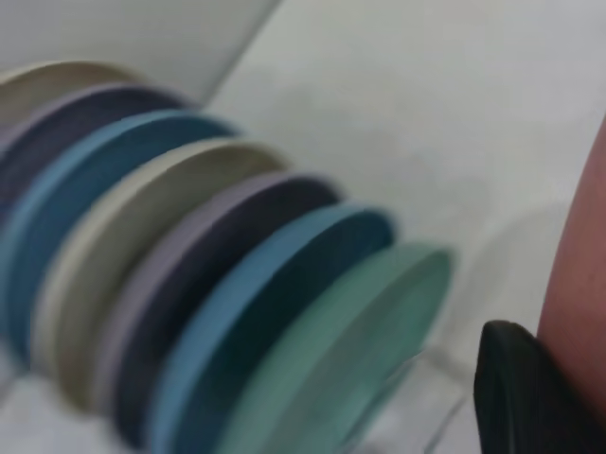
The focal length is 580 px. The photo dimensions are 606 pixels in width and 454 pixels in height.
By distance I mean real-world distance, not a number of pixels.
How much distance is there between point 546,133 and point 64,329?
1.113 ft

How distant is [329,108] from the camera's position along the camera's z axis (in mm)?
455

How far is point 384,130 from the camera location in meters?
0.442

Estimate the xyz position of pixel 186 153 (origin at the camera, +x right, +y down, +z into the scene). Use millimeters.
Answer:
(-60, -39, 284)

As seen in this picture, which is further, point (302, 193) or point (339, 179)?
point (339, 179)

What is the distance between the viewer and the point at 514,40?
0.438 m

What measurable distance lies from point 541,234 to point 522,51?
14.0 centimetres

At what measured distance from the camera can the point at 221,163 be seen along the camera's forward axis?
0.304 metres

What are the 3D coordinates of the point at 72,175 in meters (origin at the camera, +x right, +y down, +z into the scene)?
(-0.108, -0.027, 0.267)

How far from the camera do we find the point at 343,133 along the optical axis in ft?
1.470

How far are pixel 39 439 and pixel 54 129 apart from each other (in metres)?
0.277

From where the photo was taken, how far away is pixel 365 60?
1.502ft

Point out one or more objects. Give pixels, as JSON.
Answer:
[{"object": "green plate", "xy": [351, 359]}, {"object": "pink plate", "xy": [583, 303]}]

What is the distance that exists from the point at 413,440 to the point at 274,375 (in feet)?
0.671

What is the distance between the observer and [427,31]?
0.453 meters

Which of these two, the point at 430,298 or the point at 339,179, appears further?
the point at 339,179

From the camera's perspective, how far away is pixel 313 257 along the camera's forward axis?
0.886 ft

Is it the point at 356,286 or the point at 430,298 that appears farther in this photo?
the point at 430,298
